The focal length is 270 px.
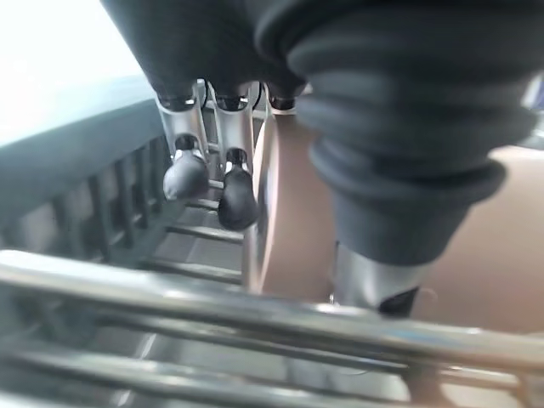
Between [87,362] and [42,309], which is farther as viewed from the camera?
[42,309]

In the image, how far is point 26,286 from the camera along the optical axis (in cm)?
8.7

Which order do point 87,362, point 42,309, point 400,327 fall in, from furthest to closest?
1. point 42,309
2. point 87,362
3. point 400,327

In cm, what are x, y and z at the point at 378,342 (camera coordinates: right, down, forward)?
(2.4, 3.0, 6.4)

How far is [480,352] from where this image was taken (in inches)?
2.43

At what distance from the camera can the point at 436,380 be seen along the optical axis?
8.6 cm

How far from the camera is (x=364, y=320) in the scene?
66mm

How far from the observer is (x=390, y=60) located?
0.142 ft

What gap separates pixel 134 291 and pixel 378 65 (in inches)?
2.66

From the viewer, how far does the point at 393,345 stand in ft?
0.207

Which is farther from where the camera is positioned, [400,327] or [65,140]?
[65,140]

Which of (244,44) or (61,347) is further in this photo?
(61,347)

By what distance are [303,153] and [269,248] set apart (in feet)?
0.126

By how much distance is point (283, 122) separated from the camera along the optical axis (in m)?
0.104

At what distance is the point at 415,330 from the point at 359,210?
0.033 meters

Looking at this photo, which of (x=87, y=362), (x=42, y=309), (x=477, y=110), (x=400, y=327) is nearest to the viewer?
(x=477, y=110)

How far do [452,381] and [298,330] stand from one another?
0.060 meters

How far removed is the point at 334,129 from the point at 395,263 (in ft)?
0.117

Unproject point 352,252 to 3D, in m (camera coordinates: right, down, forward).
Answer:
(0.020, 0.009, 0.071)

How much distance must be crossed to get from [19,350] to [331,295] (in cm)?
10.5

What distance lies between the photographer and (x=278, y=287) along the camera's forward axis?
104mm

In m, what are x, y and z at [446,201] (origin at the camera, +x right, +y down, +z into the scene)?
(0.034, -0.003, 0.054)

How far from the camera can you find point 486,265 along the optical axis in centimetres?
9.9
